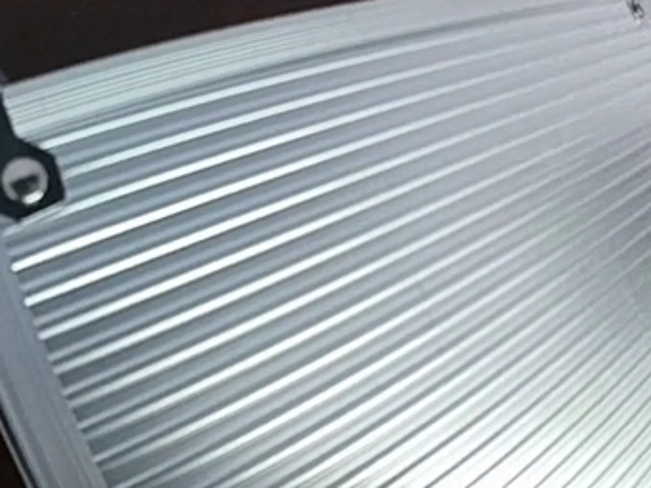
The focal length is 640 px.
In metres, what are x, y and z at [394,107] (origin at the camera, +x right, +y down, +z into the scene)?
(0.013, -0.024, 0.112)

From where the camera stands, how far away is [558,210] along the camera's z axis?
0.420 ft

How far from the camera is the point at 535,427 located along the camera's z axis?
112 millimetres

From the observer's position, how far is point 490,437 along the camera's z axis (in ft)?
0.35

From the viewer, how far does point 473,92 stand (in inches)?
4.81

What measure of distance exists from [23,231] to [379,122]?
2.42 inches

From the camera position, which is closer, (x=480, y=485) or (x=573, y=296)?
(x=480, y=485)

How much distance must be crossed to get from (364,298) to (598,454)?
65 millimetres

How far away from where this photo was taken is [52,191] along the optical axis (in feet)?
0.26

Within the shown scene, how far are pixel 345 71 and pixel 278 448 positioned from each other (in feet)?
0.21

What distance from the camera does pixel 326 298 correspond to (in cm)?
9.7

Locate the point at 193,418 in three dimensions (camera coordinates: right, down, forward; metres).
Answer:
(-0.018, 0.024, 0.083)

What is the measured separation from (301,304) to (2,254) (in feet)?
0.14

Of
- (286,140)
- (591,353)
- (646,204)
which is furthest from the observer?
(646,204)

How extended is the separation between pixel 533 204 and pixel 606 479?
5.9 centimetres

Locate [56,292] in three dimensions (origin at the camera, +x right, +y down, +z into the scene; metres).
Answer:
(-0.034, 0.006, 0.077)

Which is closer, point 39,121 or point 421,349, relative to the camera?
point 39,121

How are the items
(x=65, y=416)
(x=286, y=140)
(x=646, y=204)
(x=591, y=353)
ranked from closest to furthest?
1. (x=65, y=416)
2. (x=286, y=140)
3. (x=591, y=353)
4. (x=646, y=204)

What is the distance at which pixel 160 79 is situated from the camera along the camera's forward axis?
0.303 feet

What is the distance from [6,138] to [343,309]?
0.181ft

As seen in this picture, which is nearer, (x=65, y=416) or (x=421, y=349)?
(x=65, y=416)

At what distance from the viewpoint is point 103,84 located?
88 mm

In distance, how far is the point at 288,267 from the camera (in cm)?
9.5
